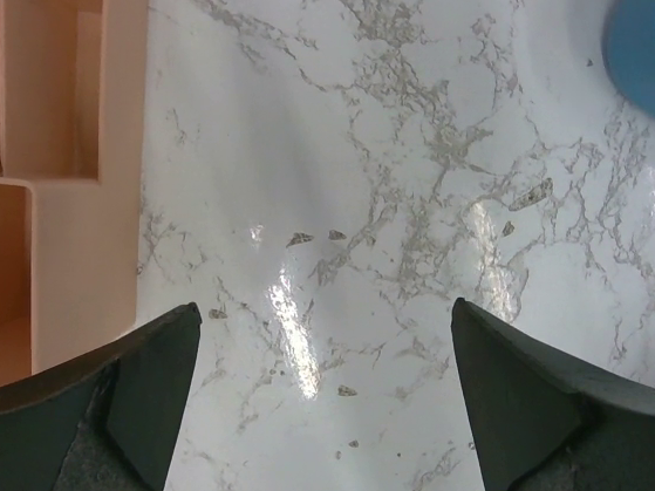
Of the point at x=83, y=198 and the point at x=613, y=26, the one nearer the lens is the point at x=83, y=198.
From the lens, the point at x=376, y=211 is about 246 millimeters away.
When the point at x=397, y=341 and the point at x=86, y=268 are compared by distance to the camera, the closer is the point at x=86, y=268.
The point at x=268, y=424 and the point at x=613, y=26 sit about 278 millimeters from each other.
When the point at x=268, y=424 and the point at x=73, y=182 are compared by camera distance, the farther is the point at x=268, y=424.
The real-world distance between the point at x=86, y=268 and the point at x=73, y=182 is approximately 38 millimeters.
